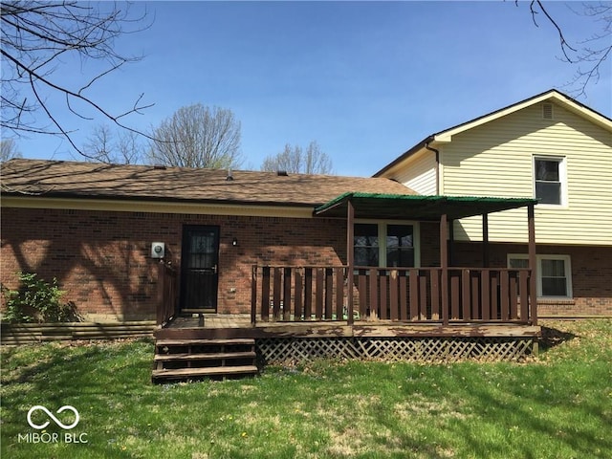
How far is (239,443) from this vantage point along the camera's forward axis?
187 inches

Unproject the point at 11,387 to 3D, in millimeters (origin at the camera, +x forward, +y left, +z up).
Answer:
(6637, 4131, -2223)

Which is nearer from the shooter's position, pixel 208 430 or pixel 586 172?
pixel 208 430

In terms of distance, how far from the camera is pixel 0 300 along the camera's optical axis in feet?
32.5

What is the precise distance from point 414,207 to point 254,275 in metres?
3.75

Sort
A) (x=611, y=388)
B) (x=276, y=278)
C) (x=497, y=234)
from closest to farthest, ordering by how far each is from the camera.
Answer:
(x=611, y=388) < (x=276, y=278) < (x=497, y=234)

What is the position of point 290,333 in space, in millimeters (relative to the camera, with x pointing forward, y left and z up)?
(8234, 275, -1808)

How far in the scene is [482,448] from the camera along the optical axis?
4695 millimetres

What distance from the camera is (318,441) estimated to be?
4.85 m

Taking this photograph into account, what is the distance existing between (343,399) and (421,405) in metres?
1.00

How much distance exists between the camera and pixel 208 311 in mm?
10641

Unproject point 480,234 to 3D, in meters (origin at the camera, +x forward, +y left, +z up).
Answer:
(11.93, -4.41, -0.13)

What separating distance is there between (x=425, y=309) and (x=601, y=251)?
749cm

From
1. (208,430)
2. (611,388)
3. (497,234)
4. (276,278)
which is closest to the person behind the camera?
(208,430)

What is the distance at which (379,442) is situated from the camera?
4.87 m

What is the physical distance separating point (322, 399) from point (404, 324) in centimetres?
296

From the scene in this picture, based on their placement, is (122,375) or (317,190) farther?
(317,190)

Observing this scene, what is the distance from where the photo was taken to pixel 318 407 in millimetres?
5895

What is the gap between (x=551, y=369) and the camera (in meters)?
7.86

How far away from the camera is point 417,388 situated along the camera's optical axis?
6.80 meters

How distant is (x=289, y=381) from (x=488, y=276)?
4.44 meters

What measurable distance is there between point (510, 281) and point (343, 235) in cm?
389

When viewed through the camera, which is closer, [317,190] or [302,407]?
[302,407]
